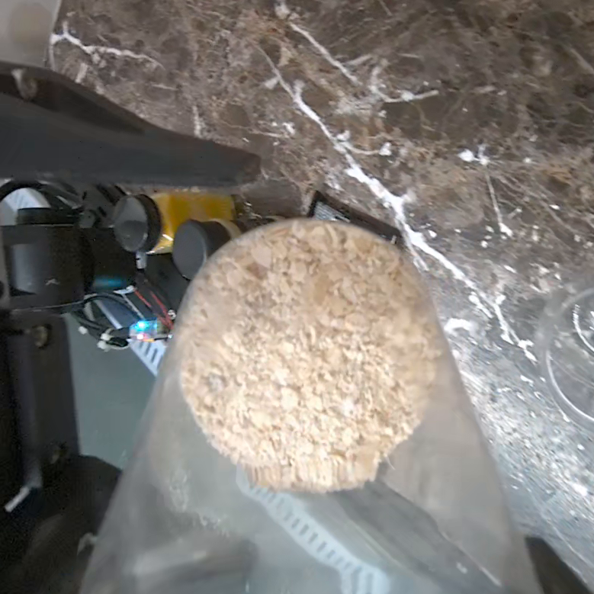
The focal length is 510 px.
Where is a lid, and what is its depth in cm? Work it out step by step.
Pixel: (201, 237)
Edge pixels: (174, 263), (217, 220)
Size in the image = √((217 − 174)² + (263 − 220)²) = 61 px
True size ≈ 4.3 cm
Distance from the camera = focal length × true size ÷ size in the image = 510 × 4.3 ÷ 61 = 36.0 cm
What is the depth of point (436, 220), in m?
0.382
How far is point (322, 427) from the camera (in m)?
0.125
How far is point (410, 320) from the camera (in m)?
0.128
